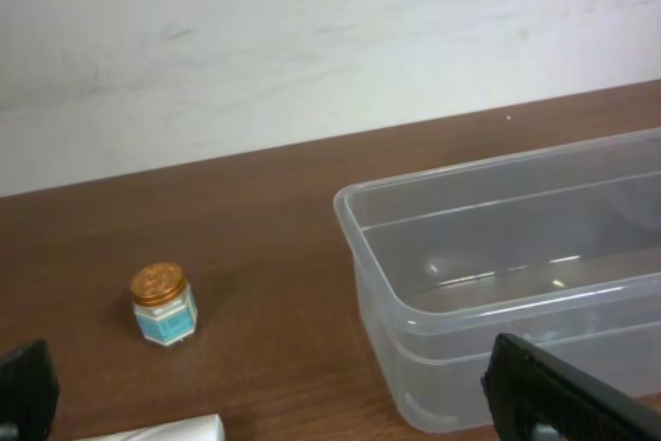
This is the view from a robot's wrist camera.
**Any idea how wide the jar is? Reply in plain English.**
1.6 inches wide.

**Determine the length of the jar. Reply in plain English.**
About 2.3 inches.

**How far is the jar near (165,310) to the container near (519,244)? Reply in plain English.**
The distance is about 10.5 inches.

